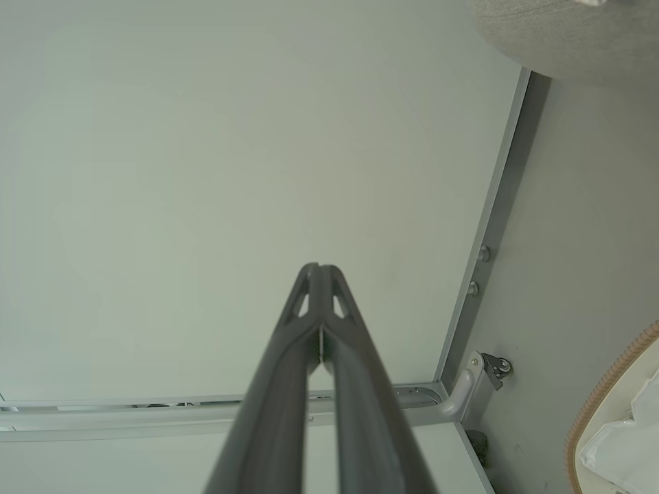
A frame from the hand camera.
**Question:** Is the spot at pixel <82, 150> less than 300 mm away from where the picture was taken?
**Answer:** no

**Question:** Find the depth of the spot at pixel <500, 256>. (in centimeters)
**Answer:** 77.7 cm

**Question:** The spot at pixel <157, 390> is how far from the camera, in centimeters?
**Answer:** 83.9 cm

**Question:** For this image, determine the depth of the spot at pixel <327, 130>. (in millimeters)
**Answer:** 594 mm

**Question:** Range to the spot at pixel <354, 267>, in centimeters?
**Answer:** 73.8 cm

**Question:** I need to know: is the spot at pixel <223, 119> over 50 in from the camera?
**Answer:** no

